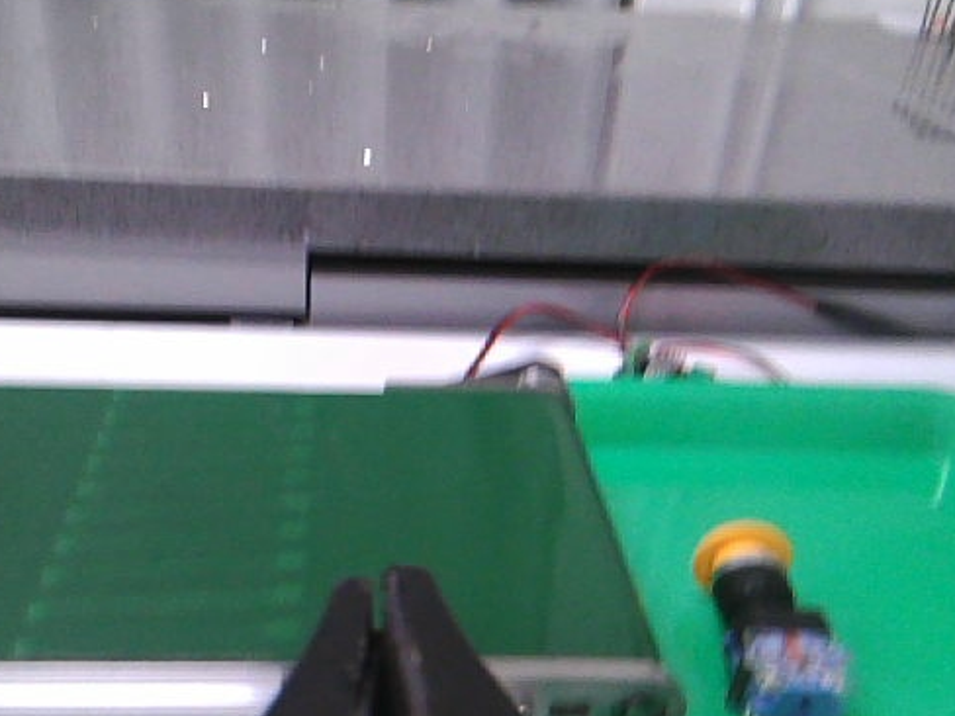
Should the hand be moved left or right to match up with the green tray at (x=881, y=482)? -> For the green tray at (x=881, y=482), it's right.
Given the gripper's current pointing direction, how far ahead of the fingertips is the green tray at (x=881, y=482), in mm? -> Roughly 328 mm ahead of the tips.
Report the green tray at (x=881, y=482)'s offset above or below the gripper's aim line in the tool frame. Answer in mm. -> Move 138 mm down.
